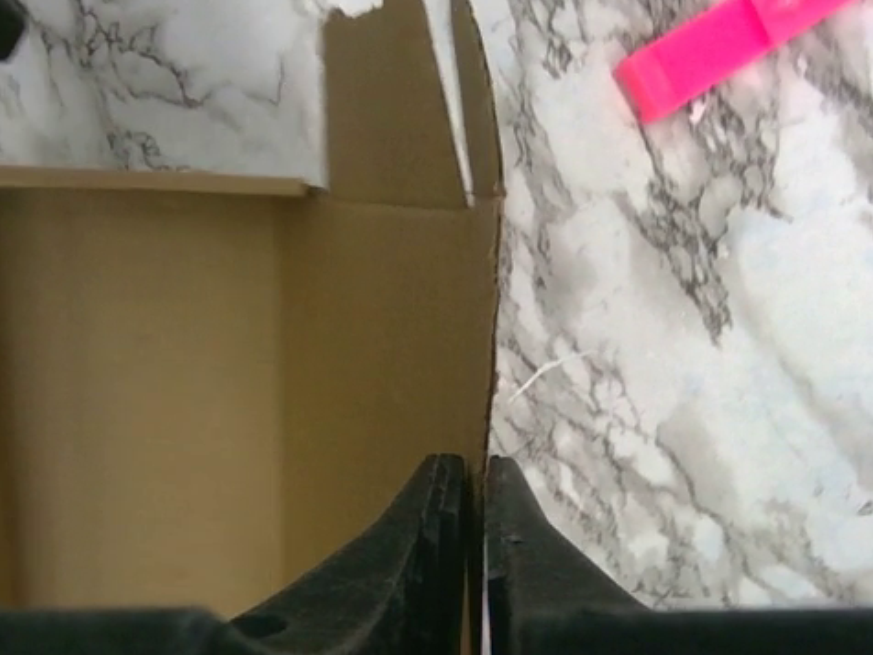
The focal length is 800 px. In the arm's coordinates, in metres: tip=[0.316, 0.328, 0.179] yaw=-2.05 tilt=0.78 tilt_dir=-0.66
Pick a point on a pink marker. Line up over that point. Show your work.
Pink marker: pixel (749, 19)
Going straight down, the gripper lands at: (418, 371)
Offset right in the image ≈ 0.125 m
Offset up in the image ≈ 0.131 m
Image right, in the arm's axes = (cos(yaw), sin(yaw)) = (cos(-2.05), sin(-2.05)) = (-0.461, -0.887)
Image up, in the arm's axes = (-sin(yaw), cos(yaw)) = (0.887, -0.461)
Move = offset right × image right + offset up × image up = 0.125 × (-0.461, -0.887) + 0.131 × (0.887, -0.461) = (0.059, -0.171) m
Goal = tip + move = (0.316, 0.328) + (0.059, -0.171) = (0.375, 0.157) m
Distance to move = √(0.059² + (-0.171)²) = 0.181 m
Lined up already (within 0.02 m)? 0.181 ≥ 0.02, so no
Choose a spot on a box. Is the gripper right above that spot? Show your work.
Box: pixel (221, 331)
Going straight down, the gripper lands at: (418, 371)
Offset right in the image ≈ -0.070 m
Offset up in the image ≈ 0.018 m
Image right, in the arm's axes = (cos(yaw), sin(yaw)) = (cos(-2.05), sin(-2.05)) = (-0.461, -0.887)
Image up, in the arm's axes = (-sin(yaw), cos(yaw)) = (0.887, -0.461)
Move = offset right × image right + offset up × image up = -0.070 × (-0.461, -0.887) + 0.018 × (0.887, -0.461) = (0.048, 0.054) m
Goal = tip + move = (0.316, 0.328) + (0.048, 0.054) = (0.364, 0.382) m
Distance to move = √(0.048² + 0.054²) = 0.072 m
Lined up (within 0.02 m)? 0.072 ≥ 0.02, so no
